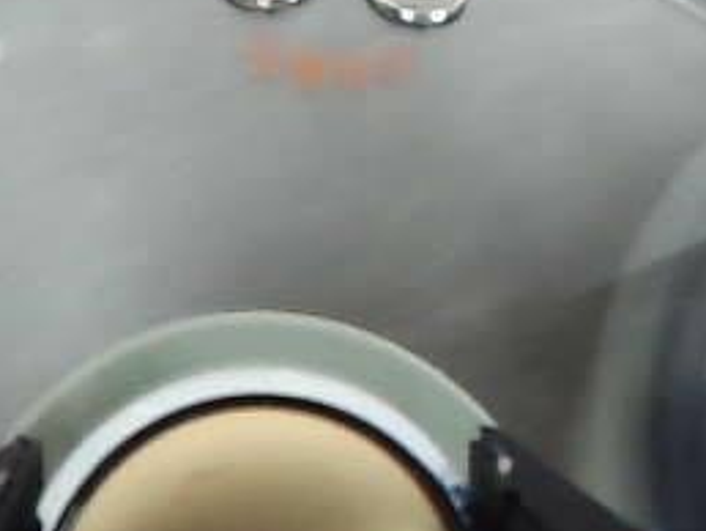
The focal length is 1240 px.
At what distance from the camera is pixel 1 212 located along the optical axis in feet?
0.61

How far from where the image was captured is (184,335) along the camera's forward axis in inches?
4.69

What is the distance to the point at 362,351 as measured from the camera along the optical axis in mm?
121

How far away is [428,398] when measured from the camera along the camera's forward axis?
0.399ft

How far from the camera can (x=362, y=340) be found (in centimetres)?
12.2
